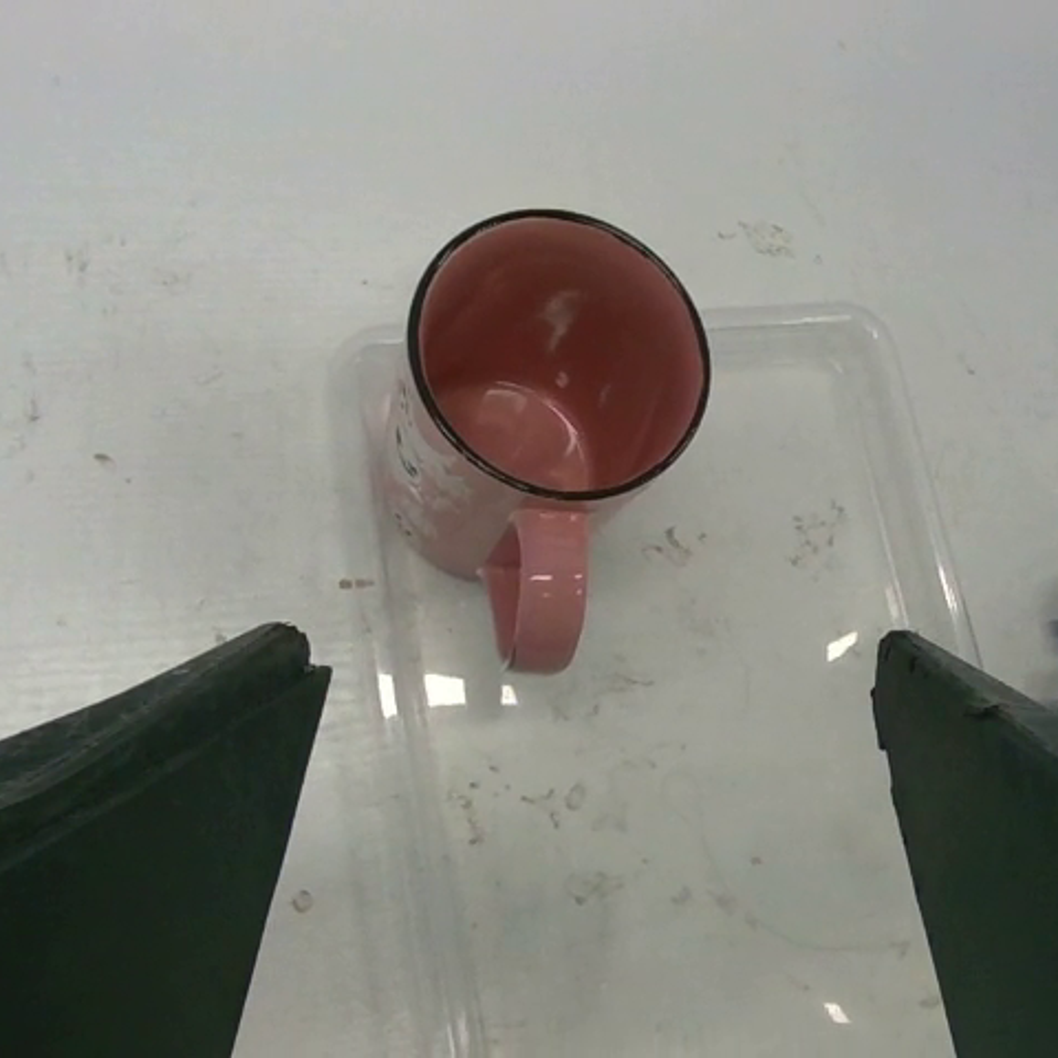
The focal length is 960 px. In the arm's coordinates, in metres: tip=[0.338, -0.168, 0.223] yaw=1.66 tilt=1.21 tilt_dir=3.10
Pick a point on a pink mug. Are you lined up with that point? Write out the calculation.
Pink mug: at (556, 362)
Spot straight below the gripper: (422, 756)
Offset right in the image ≈ 0.032 m
Offset up in the image ≈ 0.138 m
Image right, in the arm's axes = (cos(yaw), sin(yaw)) = (cos(1.66), sin(1.66)) = (-0.089, 0.996)
Image up, in the arm's axes = (-sin(yaw), cos(yaw)) = (-0.996, -0.089)
Move = offset right × image right + offset up × image up = 0.032 × (-0.089, 0.996) + 0.138 × (-0.996, -0.089) = (-0.140, 0.020) m
New position = tip + move = (0.338, -0.168) + (-0.140, 0.020) = (0.198, -0.148) m
Distance to move = √((-0.140)² + 0.020²) = 0.141 m
Lined up (within 0.02 m)? 0.141 ≥ 0.02, so no
